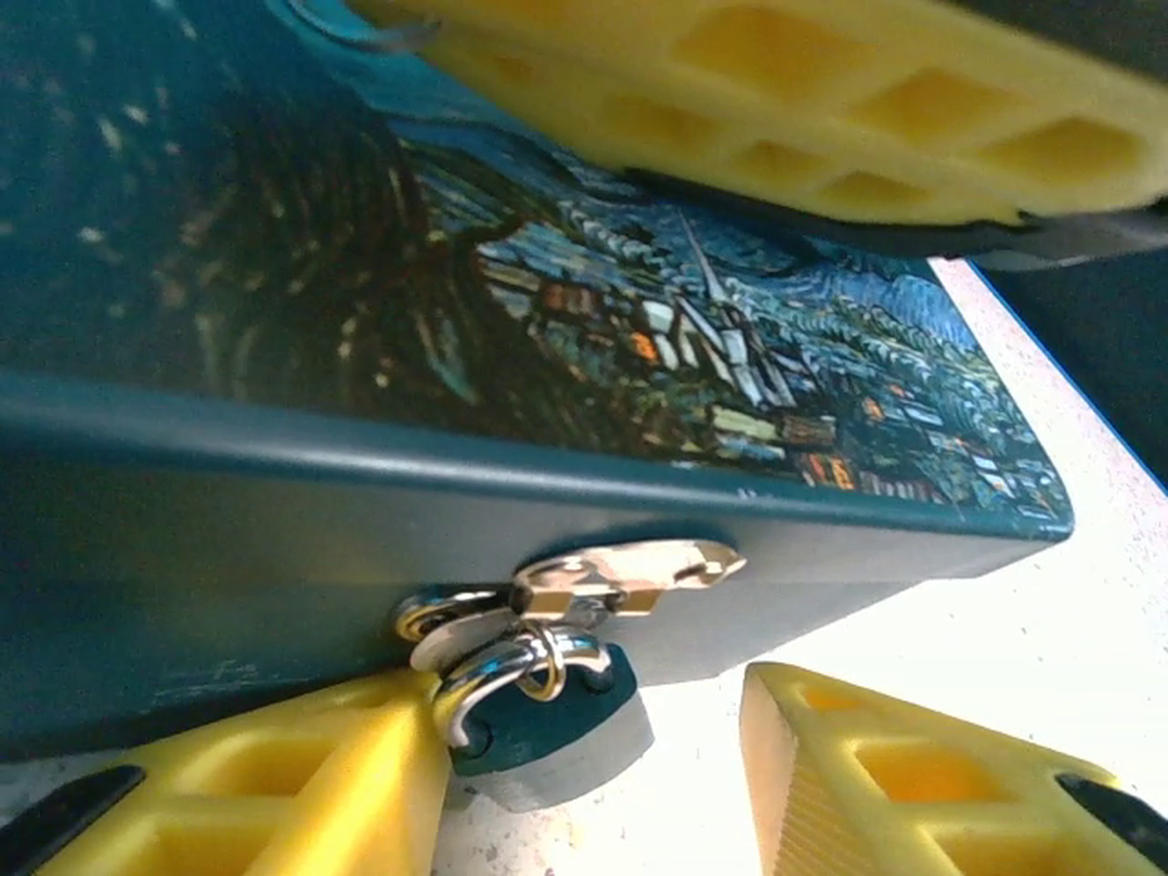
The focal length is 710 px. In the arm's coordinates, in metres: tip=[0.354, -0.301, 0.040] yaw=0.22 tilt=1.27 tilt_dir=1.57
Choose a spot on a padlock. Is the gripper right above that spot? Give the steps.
Padlock: at (530, 752)
Spot straight below the gripper: (593, 697)
Offset right in the image ≈ -0.010 m
Offset up in the image ≈ -0.010 m
Image right, in the arm's axes = (cos(yaw), sin(yaw)) = (cos(0.22), sin(0.22)) = (0.976, 0.218)
Image up, in the arm's axes = (-sin(yaw), cos(yaw)) = (-0.218, 0.976)
Move = offset right × image right + offset up × image up = -0.010 × (0.976, 0.218) + (-0.010) × (-0.218, 0.976) = (-0.008, -0.012) m
Target = tip + move = (0.354, -0.301) + (-0.008, -0.012) = (0.346, -0.313) m
Length of the move = √((-0.008)² + (-0.012)²) = 0.014 m
Lined up (within 0.02 m)? 0.014 < 0.02, so yes
